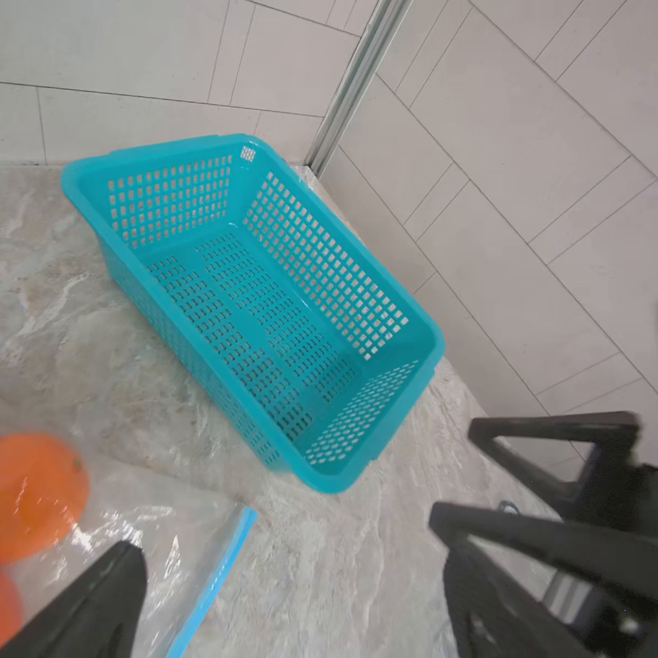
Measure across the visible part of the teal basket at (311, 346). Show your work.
Actual size ≈ 35.5 cm
Opposite edges: (142, 147), (389, 440)
Apparent size = √((389 − 142)² + (440 − 147)²) = 383 px
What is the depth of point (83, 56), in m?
0.399
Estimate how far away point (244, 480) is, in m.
0.352
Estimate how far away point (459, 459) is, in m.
0.486
